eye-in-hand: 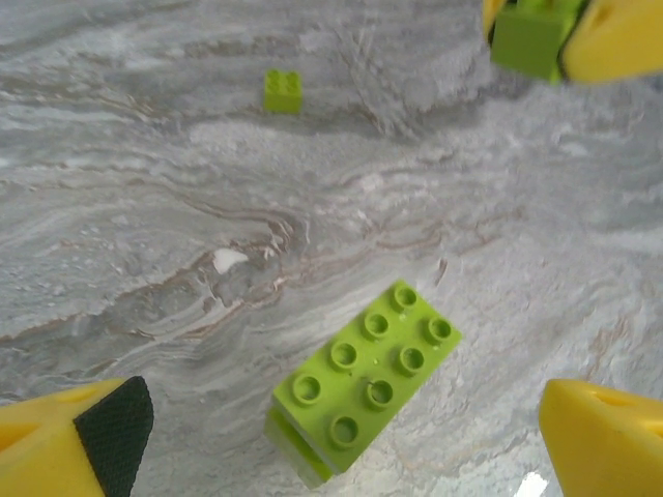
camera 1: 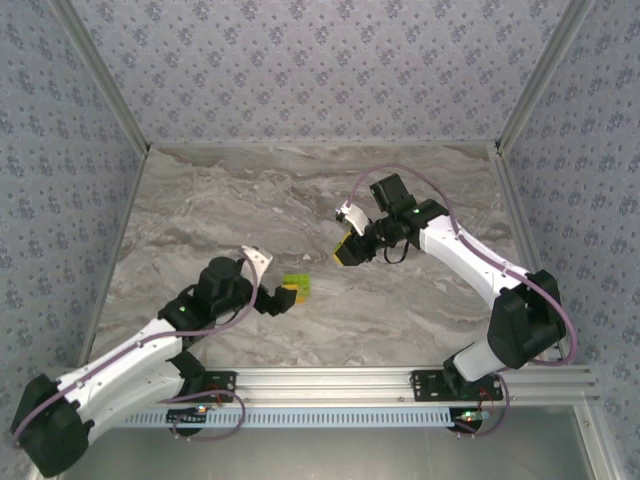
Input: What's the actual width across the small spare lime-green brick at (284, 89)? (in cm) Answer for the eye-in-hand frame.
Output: 3.2 centimetres
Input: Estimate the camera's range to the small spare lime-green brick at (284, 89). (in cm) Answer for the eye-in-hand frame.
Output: 34.5 centimetres
